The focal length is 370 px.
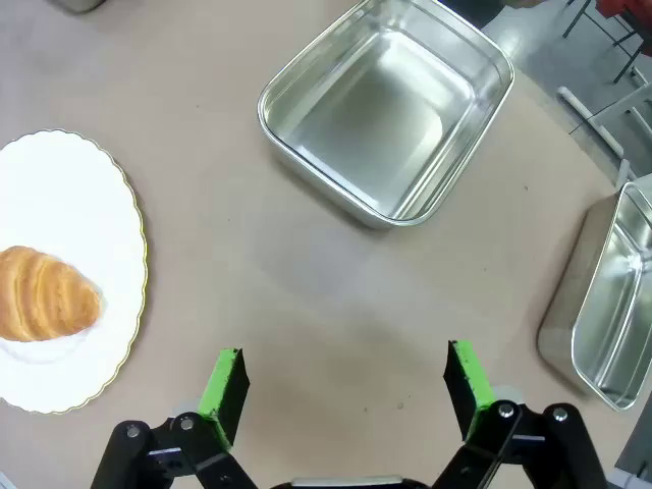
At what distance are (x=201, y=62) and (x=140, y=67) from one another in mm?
56

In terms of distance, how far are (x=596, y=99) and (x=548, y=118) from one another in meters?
1.741

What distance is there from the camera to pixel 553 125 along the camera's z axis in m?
0.300

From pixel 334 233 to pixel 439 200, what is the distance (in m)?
0.079

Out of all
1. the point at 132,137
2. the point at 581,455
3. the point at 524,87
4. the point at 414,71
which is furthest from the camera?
the point at 524,87

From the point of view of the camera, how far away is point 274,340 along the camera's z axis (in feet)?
0.804

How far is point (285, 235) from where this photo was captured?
0.256 m

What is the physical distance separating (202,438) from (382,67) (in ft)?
0.950

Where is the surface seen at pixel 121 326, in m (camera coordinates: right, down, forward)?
(-0.140, 0.051, 0.222)

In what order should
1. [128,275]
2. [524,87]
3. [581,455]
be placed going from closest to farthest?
[581,455] < [128,275] < [524,87]

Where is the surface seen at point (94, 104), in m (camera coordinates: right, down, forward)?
(-0.196, -0.124, 0.250)

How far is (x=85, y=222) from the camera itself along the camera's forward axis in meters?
0.230

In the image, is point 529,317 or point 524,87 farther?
point 524,87

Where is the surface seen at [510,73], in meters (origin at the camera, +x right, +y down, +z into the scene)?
(0.142, -0.137, 0.237)

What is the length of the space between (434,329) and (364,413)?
79 millimetres

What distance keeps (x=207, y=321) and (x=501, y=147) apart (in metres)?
0.276

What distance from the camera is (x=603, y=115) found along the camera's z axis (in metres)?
1.338

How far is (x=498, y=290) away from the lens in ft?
0.887

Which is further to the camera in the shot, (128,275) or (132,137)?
(132,137)

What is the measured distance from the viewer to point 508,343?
0.266 meters

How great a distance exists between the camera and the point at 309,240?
257mm

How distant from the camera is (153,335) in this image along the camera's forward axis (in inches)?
9.24
